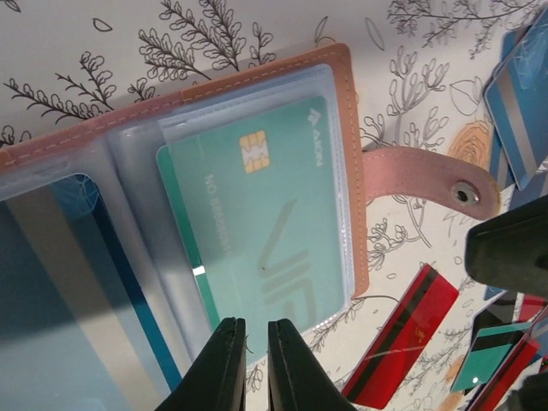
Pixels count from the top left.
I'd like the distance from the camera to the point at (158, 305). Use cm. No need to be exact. 11 centimeters.
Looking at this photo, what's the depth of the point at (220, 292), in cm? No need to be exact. 11 centimeters.
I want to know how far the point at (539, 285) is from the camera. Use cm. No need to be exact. 9 centimeters.
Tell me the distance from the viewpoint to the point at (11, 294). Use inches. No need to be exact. 3 inches.
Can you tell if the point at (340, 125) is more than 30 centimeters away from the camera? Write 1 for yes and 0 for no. 0
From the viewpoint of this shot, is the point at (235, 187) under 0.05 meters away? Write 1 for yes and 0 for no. 0
